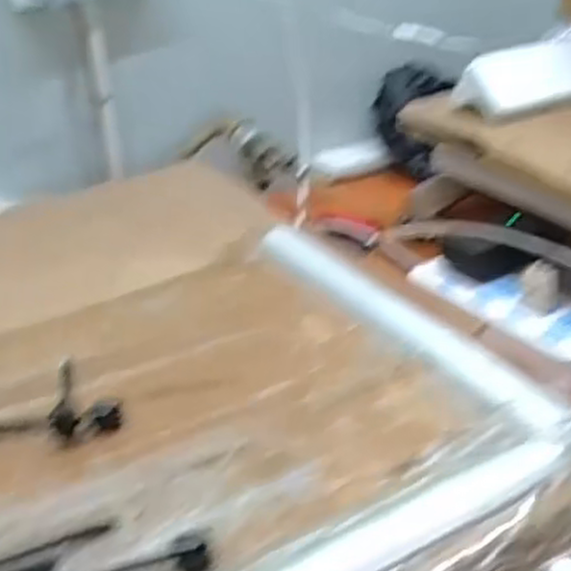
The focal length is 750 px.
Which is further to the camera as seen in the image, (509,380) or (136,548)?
(509,380)

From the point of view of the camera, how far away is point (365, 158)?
108.2cm

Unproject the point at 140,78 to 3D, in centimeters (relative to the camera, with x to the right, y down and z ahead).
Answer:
(-19.3, -27.7, 100.0)

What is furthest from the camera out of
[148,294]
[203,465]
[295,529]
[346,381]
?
[148,294]

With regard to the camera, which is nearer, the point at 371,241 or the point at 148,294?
the point at 148,294

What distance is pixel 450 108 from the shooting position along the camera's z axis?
0.829 m

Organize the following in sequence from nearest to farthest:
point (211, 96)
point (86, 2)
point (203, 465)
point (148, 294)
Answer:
point (203, 465) < point (148, 294) < point (86, 2) < point (211, 96)

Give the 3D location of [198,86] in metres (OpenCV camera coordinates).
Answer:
(-0.126, -0.288, 1.087)

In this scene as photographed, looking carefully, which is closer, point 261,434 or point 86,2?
point 261,434

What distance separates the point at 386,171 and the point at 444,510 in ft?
2.594

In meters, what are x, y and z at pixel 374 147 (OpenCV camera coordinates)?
(0.130, -0.202, 1.099)

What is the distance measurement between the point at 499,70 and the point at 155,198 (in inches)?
15.04

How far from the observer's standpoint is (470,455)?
0.360 meters

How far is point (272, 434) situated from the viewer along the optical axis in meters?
0.400

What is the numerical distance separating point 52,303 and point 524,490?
0.407m

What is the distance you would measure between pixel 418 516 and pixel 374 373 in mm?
118

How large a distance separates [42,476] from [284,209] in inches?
18.46

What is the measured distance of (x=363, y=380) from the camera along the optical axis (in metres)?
0.432

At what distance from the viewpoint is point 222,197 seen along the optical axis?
2.408 feet

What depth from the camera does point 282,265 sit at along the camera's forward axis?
1.882 feet

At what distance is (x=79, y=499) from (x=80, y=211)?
1.415ft

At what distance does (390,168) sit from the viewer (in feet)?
3.533

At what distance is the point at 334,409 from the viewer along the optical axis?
415 mm
